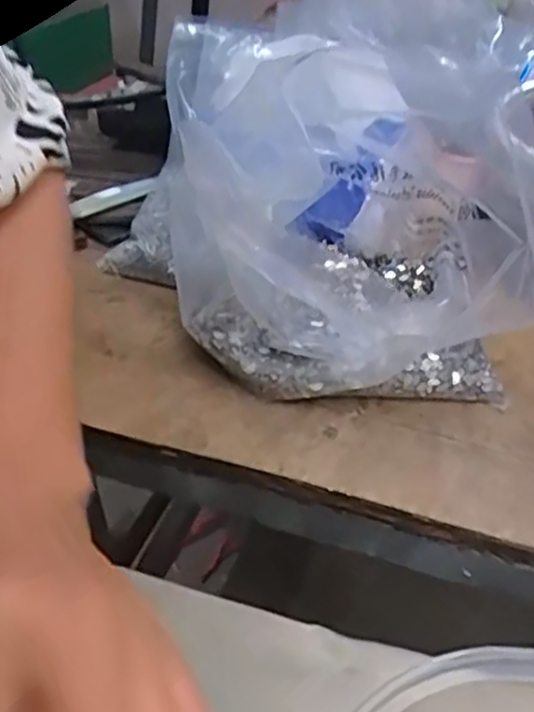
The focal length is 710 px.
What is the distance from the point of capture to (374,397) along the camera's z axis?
365 mm

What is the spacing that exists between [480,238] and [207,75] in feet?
0.659

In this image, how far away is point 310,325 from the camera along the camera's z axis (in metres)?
0.359

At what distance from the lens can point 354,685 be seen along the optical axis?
0.280 m

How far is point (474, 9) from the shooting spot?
0.468m

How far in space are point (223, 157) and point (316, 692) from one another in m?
0.294

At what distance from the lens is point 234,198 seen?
0.414m

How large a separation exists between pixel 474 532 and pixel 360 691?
80 millimetres

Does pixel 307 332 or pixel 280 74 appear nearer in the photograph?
pixel 307 332

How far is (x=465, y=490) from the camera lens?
12.53 inches

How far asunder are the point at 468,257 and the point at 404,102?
0.104 m

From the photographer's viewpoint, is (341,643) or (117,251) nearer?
(341,643)

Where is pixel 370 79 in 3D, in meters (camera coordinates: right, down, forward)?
(0.061, -0.162, 0.406)

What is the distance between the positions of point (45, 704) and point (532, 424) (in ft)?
0.917

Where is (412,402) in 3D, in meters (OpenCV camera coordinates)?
(0.074, 0.024, 0.362)

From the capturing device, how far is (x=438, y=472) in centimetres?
32.6

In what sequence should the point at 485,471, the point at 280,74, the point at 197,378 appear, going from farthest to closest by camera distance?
the point at 280,74 → the point at 197,378 → the point at 485,471

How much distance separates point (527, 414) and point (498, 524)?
0.277ft

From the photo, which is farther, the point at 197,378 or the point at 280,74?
the point at 280,74

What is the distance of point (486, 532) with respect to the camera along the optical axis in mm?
304

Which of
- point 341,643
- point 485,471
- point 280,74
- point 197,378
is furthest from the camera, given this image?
point 280,74

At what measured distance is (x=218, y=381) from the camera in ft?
1.215

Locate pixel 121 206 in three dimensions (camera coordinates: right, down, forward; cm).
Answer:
(-9.8, -10.1, 47.7)
